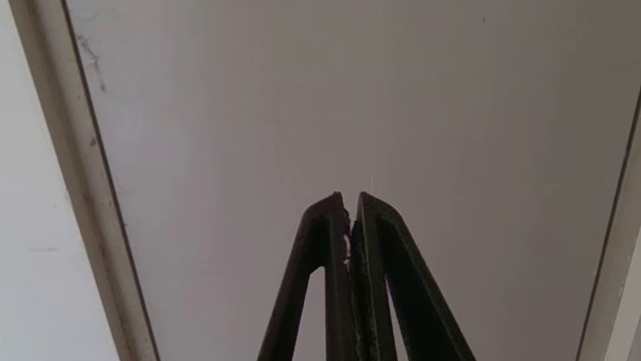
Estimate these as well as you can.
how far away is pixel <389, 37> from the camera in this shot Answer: about 23.0 inches
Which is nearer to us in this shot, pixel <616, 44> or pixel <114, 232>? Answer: pixel <616, 44>
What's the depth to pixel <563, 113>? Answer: about 24.3 inches
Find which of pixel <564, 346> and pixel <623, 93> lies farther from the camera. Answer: pixel <564, 346>
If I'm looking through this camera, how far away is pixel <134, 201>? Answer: about 26.3 inches
